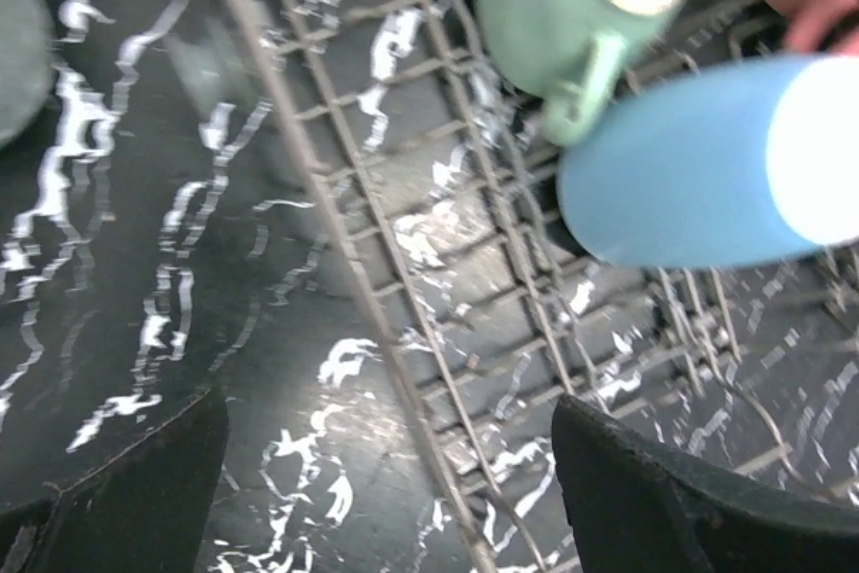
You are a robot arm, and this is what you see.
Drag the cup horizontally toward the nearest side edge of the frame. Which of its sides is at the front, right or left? Right.
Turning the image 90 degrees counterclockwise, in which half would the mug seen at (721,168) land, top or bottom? Top.
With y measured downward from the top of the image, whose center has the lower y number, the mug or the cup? The cup.
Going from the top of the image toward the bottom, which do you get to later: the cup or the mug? The mug.
